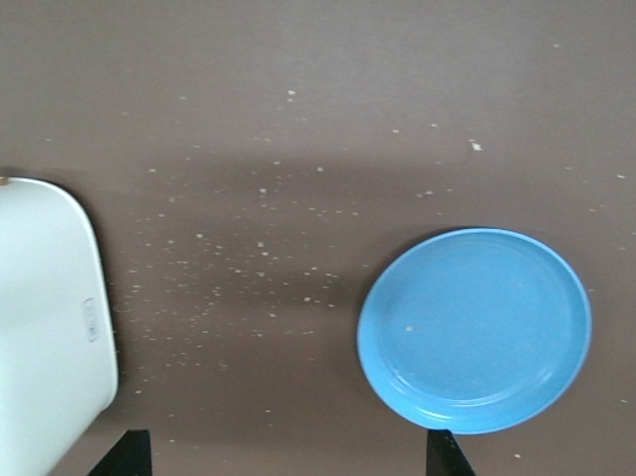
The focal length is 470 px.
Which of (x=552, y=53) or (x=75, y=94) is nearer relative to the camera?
(x=552, y=53)

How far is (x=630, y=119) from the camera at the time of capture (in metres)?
0.370

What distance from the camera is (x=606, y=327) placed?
1.364ft

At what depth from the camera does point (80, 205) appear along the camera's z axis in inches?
16.10

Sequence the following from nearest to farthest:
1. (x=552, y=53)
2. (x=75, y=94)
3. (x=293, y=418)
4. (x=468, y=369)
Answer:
1. (x=552, y=53)
2. (x=75, y=94)
3. (x=468, y=369)
4. (x=293, y=418)

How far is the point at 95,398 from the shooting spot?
1.314ft

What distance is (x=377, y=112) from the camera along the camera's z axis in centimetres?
37.9

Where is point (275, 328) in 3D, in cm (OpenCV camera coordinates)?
(-3.9, 8.5, 43.2)

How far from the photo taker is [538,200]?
39.0 cm

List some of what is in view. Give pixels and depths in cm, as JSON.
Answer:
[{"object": "white toaster", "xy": [10, 330], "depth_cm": 29.7}]

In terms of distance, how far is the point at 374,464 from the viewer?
0.467 m

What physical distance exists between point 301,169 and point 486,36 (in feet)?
0.573

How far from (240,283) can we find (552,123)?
292 mm

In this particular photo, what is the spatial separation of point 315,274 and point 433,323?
0.115 meters

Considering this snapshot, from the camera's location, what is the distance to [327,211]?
0.401 metres

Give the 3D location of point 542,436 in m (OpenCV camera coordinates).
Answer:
(0.222, 0.197, 0.449)

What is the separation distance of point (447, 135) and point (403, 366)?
0.685ft

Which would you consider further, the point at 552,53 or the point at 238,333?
the point at 238,333
